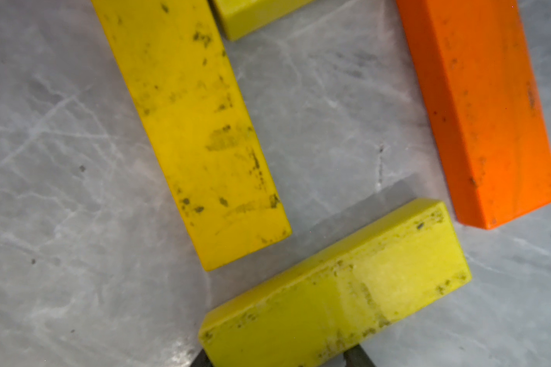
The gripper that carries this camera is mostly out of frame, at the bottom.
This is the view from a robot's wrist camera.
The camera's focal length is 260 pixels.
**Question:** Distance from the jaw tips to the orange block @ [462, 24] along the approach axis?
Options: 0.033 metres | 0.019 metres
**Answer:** 0.033 metres

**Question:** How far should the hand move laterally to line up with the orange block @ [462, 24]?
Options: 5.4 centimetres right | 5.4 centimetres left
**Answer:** 5.4 centimetres right

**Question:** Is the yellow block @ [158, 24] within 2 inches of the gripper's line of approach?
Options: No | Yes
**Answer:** No

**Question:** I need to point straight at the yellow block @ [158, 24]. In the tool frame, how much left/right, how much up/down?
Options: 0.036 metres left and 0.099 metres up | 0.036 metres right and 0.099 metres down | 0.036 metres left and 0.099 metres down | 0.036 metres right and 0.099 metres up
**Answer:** 0.036 metres left and 0.099 metres up

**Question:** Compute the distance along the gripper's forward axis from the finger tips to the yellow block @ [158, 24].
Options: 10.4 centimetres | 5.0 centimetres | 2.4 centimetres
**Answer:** 2.4 centimetres

